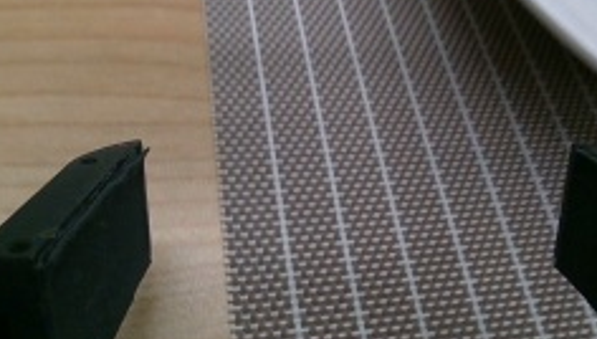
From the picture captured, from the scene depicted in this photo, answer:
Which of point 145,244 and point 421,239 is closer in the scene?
point 145,244

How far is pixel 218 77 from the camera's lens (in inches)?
5.53

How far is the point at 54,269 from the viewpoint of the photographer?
64 millimetres

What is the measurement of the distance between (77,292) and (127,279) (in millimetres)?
15

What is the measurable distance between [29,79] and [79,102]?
0.046ft

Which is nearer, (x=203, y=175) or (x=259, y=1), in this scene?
(x=203, y=175)

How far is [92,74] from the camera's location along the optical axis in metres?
0.136

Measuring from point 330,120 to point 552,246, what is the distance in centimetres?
6.1

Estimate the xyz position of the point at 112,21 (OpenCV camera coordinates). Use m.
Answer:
(-0.050, -0.040, 0.145)

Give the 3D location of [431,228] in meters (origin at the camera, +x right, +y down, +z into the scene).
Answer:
(0.031, 0.014, 0.128)

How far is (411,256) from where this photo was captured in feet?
0.408

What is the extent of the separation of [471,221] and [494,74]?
0.048 metres

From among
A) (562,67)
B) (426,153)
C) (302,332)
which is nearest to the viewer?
(302,332)

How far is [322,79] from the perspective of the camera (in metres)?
0.144

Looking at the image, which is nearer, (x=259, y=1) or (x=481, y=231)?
(x=481, y=231)

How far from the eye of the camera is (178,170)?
12.6 cm

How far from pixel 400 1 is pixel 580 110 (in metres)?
0.060

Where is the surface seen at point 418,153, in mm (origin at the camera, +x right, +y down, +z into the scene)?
(30, -4, 138)

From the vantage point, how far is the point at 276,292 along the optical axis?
11.6 cm

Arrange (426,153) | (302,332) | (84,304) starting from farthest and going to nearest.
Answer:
1. (426,153)
2. (302,332)
3. (84,304)

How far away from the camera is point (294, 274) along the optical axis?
0.390 feet

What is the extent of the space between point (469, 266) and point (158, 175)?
7.4cm

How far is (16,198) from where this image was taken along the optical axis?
118 mm
